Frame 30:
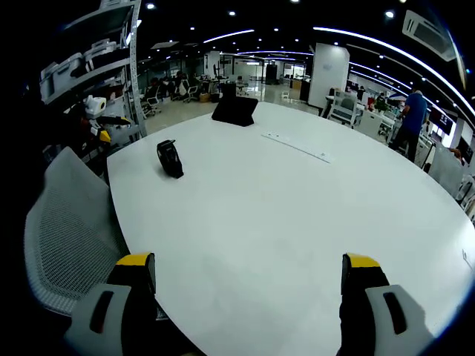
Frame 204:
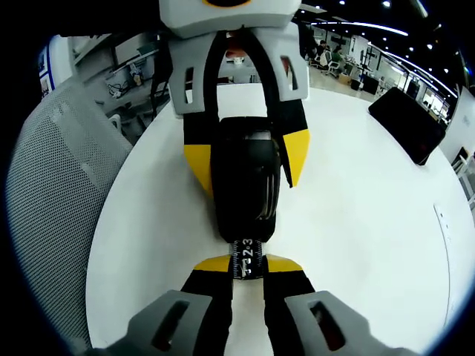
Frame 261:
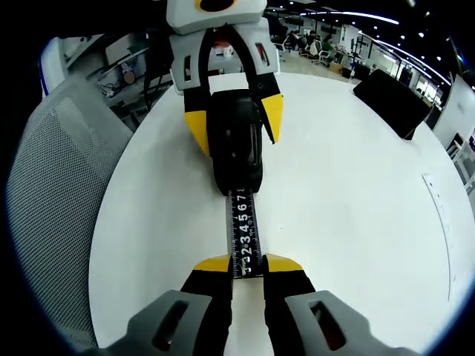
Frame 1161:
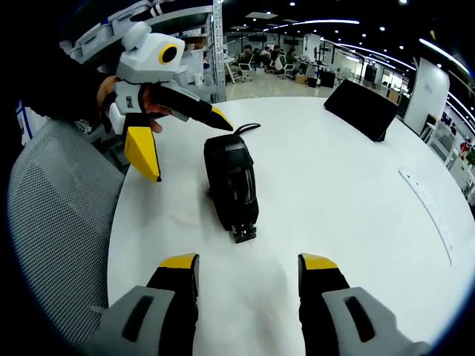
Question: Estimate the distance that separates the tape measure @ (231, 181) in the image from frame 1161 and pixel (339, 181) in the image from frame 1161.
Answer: 0.2 m

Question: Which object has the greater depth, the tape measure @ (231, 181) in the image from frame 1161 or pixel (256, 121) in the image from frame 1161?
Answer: pixel (256, 121) in the image from frame 1161

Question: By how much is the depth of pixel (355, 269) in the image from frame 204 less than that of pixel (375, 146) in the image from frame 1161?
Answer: 0.2 m

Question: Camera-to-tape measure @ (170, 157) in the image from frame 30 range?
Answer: 0.4 m

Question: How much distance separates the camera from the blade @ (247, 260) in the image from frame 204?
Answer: 0.1 m

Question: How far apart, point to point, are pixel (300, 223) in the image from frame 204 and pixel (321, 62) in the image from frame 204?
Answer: 5.2 m

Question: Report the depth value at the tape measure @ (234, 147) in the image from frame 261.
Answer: 0.1 m

